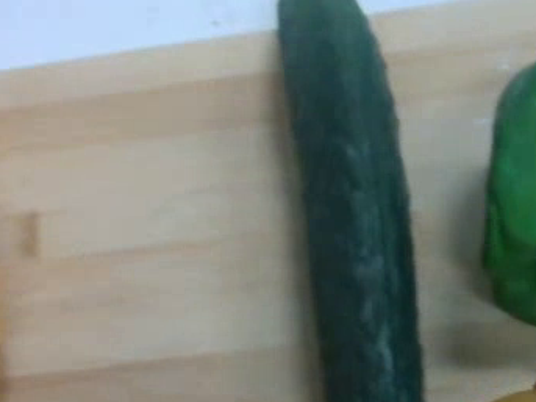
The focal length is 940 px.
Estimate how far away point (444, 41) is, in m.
0.376
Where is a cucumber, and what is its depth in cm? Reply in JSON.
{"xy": [344, 129], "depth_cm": 32.5}
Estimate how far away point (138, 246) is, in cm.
36.8
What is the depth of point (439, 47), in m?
0.376
